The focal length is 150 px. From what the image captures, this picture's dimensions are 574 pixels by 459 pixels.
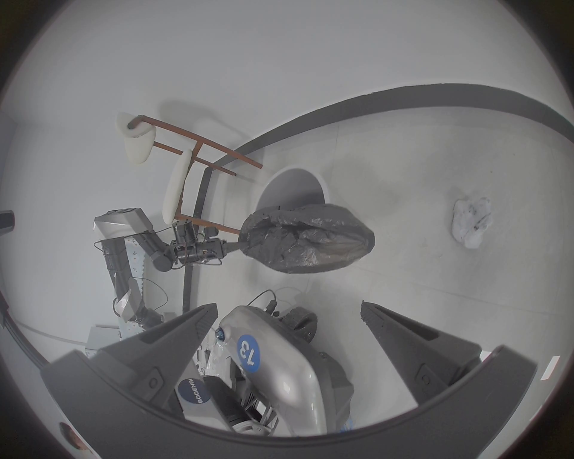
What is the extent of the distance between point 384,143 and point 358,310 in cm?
51.0

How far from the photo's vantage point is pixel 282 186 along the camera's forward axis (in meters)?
0.382

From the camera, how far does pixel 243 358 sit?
312 millimetres

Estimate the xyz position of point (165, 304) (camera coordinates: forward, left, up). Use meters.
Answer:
(1.359, 1.361, -0.844)

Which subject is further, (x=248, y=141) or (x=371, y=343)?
(x=248, y=141)

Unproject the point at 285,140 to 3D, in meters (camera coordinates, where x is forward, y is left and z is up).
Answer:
(0.753, 0.006, 0.476)

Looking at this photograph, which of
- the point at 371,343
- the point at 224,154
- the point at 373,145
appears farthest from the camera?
the point at 224,154

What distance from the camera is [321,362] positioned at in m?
0.260

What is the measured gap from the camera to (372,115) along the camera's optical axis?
16.88 inches

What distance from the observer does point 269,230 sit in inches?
12.44

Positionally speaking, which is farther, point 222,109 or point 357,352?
point 222,109

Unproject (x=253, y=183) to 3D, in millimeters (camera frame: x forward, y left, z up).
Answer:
(901, 200, 279)

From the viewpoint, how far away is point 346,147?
49.4cm

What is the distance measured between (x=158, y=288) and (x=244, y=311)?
1591mm

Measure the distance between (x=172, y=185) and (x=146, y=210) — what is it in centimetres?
88.0

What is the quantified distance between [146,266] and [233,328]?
4.879ft

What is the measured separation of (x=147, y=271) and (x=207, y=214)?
86.4 cm

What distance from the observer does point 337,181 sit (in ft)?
1.654

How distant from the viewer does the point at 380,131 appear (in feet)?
1.337

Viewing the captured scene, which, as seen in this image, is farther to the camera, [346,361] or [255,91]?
[255,91]

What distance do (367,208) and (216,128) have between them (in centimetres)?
86.6

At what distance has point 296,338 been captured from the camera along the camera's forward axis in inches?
12.05

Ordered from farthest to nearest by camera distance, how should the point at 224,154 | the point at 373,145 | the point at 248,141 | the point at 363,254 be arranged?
the point at 224,154, the point at 248,141, the point at 373,145, the point at 363,254
